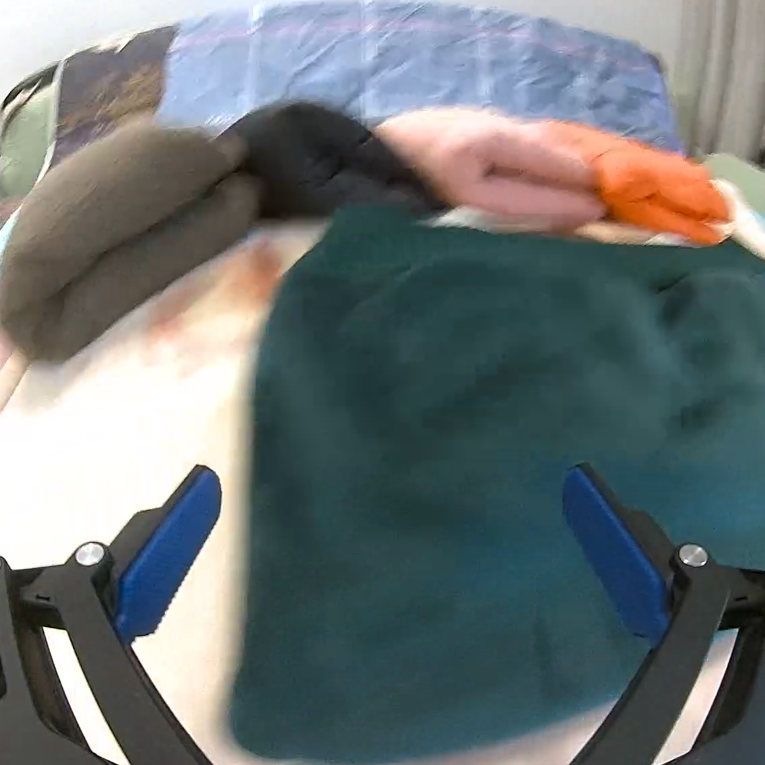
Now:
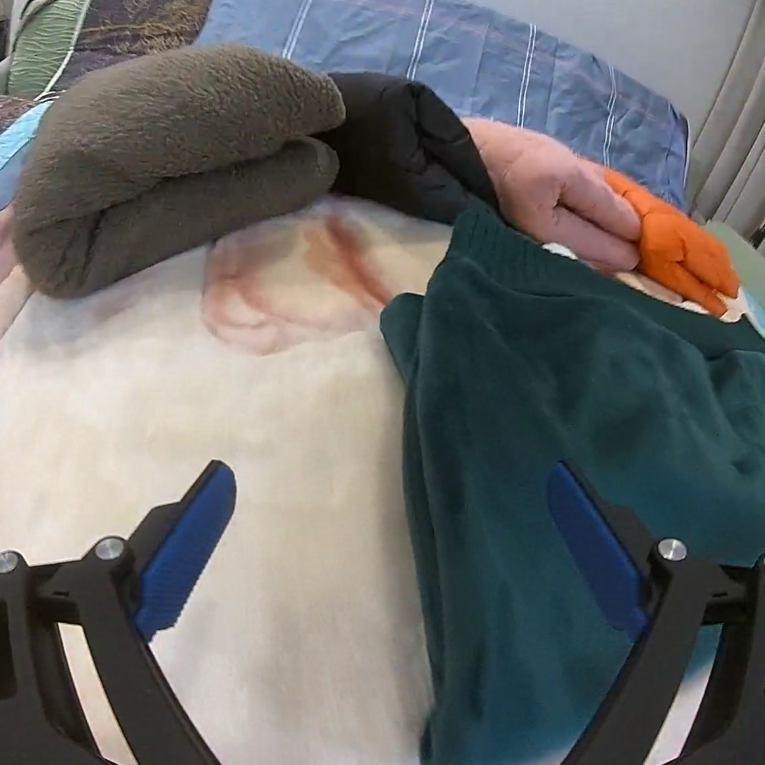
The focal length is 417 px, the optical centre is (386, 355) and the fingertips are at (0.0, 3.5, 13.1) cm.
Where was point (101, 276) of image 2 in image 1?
[75, 339]
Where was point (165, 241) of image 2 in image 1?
[117, 302]
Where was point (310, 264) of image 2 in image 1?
[233, 293]
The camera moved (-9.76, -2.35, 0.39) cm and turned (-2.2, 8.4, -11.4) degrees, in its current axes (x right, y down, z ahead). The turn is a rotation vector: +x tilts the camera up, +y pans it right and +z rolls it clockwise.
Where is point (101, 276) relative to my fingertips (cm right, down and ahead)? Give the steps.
Same point in image 1: (75, 339)
Lens distortion: too large to triangulate
Estimated depth ≈ 23.3 cm
Right of the camera ≈ -19.4 cm
Down from the camera ≈ -5.4 cm
Offset = (right, down, depth) − fingertips = (-19.4, -5.4, 23.3) − (0.0, 3.5, 13.1) = (-19.4, -8.9, 10.2) cm
Would closing now pinch that exact spot? no
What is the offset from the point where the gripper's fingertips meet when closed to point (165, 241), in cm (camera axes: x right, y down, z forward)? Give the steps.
Same point in image 1: (117, 302)
Lens distortion: too large to triangulate
Estimated depth ≈ 25.5 cm
Right of the camera ≈ -15.5 cm
Down from the camera ≈ -7.9 cm
Offset = (right, down, depth) − fingertips = (-15.5, -7.9, 25.5) − (0.0, 3.5, 13.1) = (-15.5, -11.4, 12.4) cm
Would closing now pinch that exact spot? no
